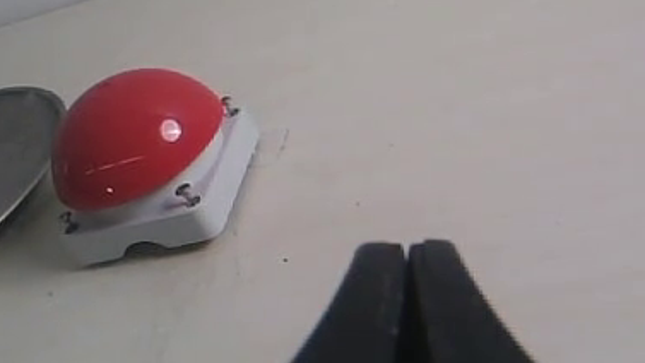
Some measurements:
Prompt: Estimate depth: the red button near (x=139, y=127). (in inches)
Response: 16.6 inches

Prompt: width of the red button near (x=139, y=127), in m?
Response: 0.089 meters

